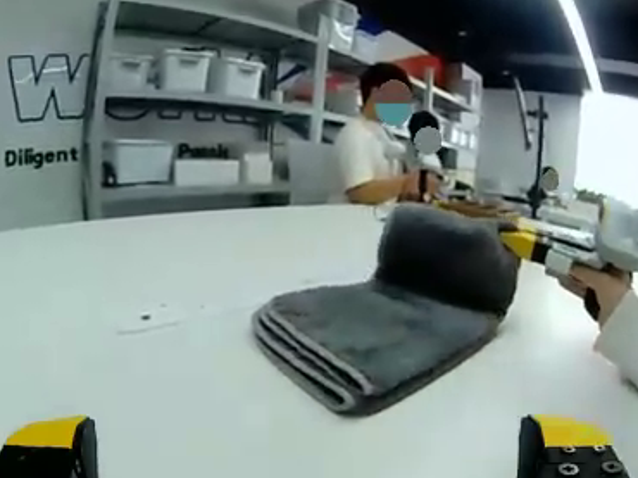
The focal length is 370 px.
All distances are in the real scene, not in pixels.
Going straight from the spot at pixel column 168, row 113 to the spot at pixel column 233, row 61 covers 727 mm.
The spot at pixel column 168, row 113 appears at a camera distance of 2421 mm.
Of the spot at pixel column 233, row 61 and the spot at pixel column 238, row 383, the one nearer the lens is the spot at pixel column 238, row 383.
The distance from the spot at pixel column 250, row 321 to the spot at pixel column 566, row 75 is 6730 mm.
